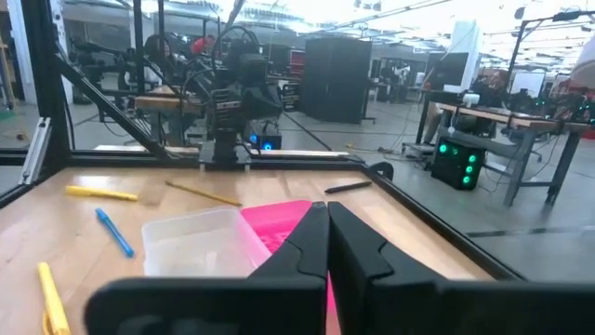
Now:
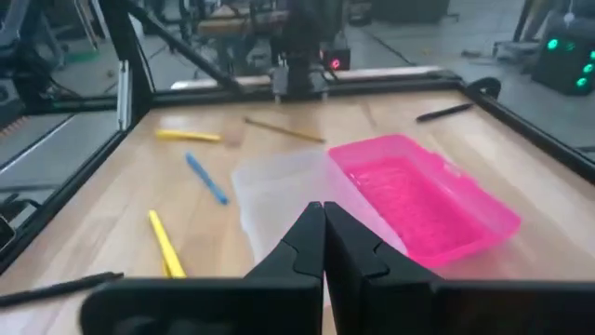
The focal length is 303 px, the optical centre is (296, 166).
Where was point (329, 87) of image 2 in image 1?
[252, 160]
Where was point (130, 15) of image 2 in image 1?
[63, 77]
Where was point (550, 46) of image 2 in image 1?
[441, 149]
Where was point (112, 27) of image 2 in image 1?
[41, 84]
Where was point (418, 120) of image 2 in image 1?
[326, 192]
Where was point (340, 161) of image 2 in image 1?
[252, 221]
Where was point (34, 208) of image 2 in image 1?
out of view
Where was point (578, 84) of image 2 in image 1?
[464, 181]
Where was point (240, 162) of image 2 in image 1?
[154, 219]
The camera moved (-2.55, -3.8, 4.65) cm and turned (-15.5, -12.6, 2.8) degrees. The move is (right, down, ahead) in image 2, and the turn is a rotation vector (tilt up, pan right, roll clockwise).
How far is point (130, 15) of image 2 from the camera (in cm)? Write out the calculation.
In image 1: (63, 77)
Lens distortion: small
Corrected for the turn = (63, 77) rotated by (15.5, 12.6, -2.8) degrees = (131, 8)
Shift in y = 8 − 15 = -7 px, too small to triangulate
Depth ≈ 60.4 cm
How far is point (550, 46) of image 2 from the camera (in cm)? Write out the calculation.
In image 1: (441, 149)
Lens distortion: small
Corrected for the turn = (441, 149) rotated by (15.5, 12.6, -2.8) degrees = (544, 43)
Shift in x = 544 − 550 = -6 px, too small to triangulate
Depth ≈ 299.9 cm
